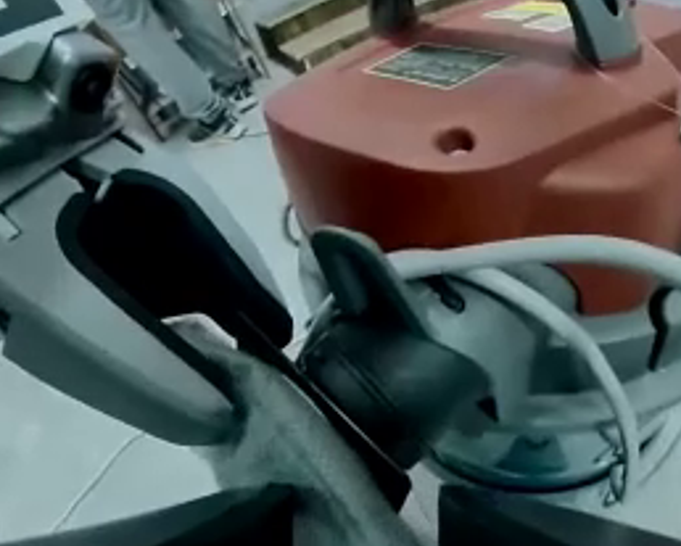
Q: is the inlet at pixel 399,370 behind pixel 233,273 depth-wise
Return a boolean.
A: false
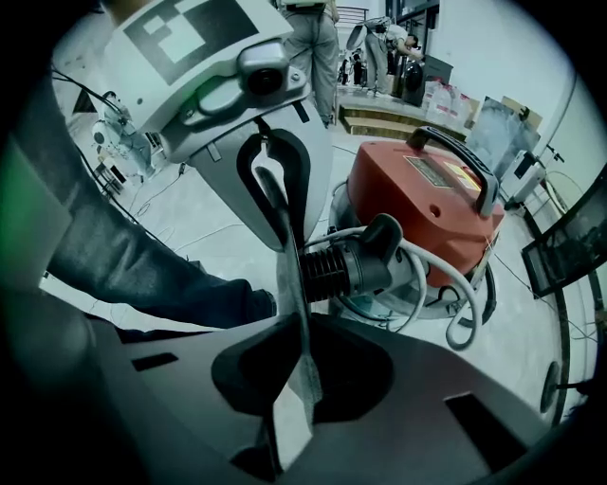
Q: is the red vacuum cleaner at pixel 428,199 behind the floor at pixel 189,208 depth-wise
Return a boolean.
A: false
